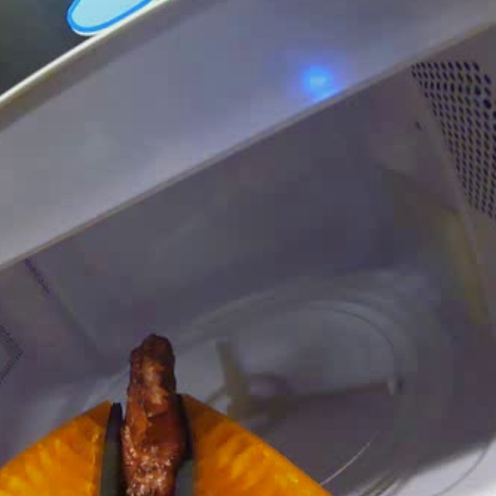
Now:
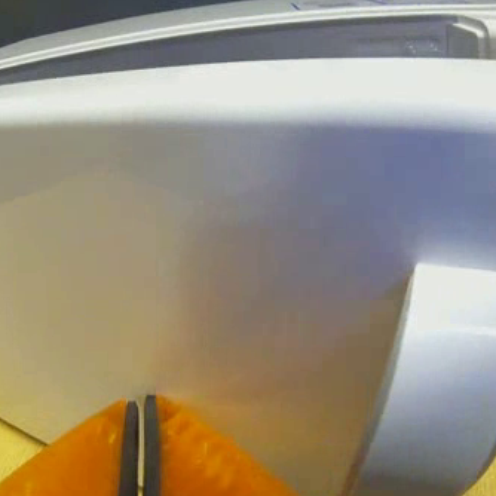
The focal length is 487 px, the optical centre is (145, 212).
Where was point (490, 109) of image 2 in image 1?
moved
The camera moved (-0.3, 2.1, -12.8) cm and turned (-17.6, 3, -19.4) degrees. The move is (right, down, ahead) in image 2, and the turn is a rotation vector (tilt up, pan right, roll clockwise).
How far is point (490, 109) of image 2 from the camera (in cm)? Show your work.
Match in image 1: it moved, so can't triangulate
Depth by eye: about 6.6 cm
